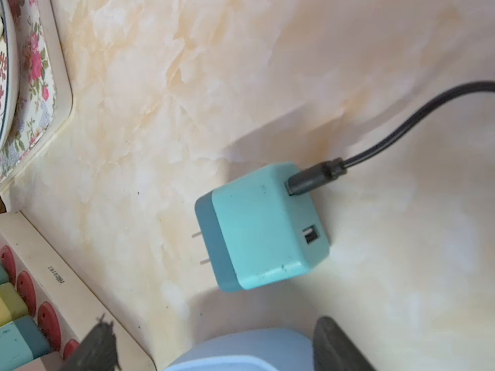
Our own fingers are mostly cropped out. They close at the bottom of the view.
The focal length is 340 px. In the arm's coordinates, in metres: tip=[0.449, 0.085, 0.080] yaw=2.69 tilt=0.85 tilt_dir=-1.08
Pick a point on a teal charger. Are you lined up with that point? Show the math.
Teal charger: pixel (261, 225)
Spot straight below the gripper: (323, 275)
Error right in the image: about -0.014 m
Error up in the image: about 0.022 m
Image right, in the arm's axes = (cos(yaw), sin(yaw)) = (cos(2.69), sin(2.69)) = (-0.900, 0.436)
Image up, in the arm's axes = (-sin(yaw), cos(yaw)) = (-0.436, -0.900)
Move = error right * image right + error up * image up = -0.014 * (-0.900, 0.436) + 0.022 * (-0.436, -0.900) = (0.003, -0.026) m
Goal = tip + move = (0.449, 0.085) + (0.003, -0.026) = (0.452, 0.059) m
Distance to move = sqrt(0.003^2 + (-0.026)^2) = 0.026 m
Lined up (within 0.02 m)? 0.026 >= 0.02, so no
